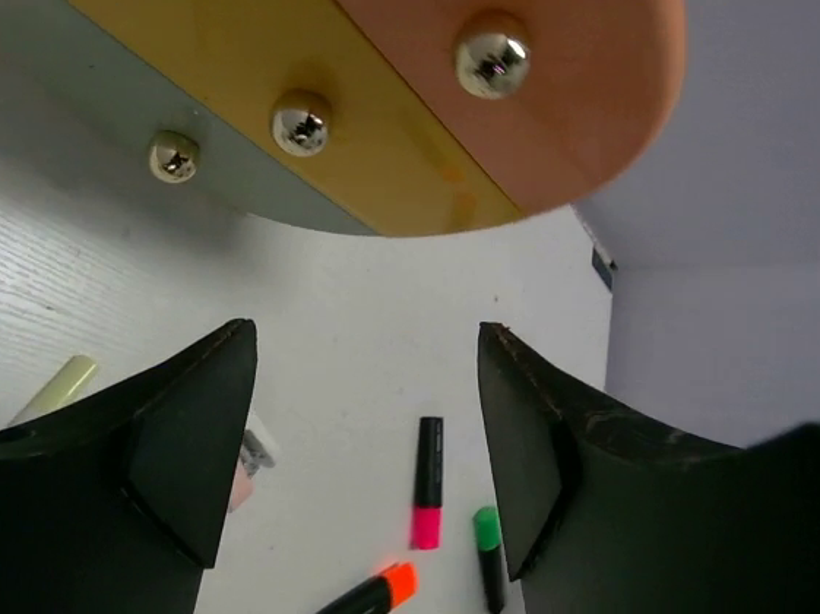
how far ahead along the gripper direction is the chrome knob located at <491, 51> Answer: The chrome knob located at <491, 51> is 6.0 cm ahead.
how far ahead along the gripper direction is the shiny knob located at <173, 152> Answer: The shiny knob located at <173, 152> is 11.0 cm ahead.
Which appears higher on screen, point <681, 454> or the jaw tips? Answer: The jaw tips are higher in the picture.
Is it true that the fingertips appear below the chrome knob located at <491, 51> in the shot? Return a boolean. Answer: True.
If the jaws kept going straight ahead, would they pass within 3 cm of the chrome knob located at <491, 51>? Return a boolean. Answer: False
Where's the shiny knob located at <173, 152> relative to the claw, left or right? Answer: The answer is left.
